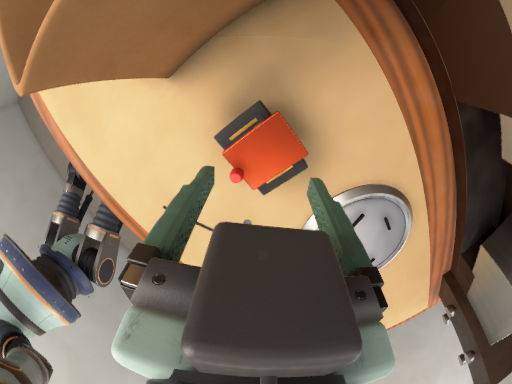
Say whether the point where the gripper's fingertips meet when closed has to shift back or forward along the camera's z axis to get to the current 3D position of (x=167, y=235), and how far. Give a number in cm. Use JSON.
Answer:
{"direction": "back", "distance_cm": 8.3}

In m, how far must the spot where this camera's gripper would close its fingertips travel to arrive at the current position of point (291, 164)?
0.067

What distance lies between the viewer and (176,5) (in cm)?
9.8

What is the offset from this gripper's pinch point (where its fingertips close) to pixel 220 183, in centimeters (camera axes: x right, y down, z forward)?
(-6.1, -0.3, 14.3)

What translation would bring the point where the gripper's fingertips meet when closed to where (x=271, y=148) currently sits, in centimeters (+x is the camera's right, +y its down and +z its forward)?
(1.2, -3.8, 4.6)

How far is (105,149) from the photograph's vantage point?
0.950 feet

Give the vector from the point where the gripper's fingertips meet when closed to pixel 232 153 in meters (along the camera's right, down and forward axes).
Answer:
(-0.031, -0.033, 0.051)

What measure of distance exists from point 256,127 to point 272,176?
60 millimetres

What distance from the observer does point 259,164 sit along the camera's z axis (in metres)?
0.224

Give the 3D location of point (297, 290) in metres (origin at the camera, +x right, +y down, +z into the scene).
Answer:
(0.008, 0.019, 0.034)

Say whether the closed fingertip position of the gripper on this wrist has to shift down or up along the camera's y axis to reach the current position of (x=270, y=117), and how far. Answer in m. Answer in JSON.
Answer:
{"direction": "up", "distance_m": 0.068}

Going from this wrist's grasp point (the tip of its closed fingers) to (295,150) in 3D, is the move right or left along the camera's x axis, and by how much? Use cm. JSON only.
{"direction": "right", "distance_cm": 3.8}

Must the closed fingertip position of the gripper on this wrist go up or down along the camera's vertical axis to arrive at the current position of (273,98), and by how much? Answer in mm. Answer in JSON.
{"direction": "up", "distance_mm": 114}

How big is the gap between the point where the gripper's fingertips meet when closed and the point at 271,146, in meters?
0.061

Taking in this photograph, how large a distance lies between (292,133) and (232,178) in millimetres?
82

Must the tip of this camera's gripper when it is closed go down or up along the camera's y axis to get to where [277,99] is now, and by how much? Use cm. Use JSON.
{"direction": "up", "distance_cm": 11.3}

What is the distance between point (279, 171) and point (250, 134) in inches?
2.12

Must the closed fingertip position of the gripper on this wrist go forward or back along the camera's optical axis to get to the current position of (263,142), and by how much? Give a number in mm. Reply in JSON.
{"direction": "forward", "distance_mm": 43}

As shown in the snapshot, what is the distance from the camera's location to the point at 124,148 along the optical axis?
28.8cm

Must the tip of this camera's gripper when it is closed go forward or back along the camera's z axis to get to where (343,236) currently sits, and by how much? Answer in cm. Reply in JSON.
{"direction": "back", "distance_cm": 7.0}
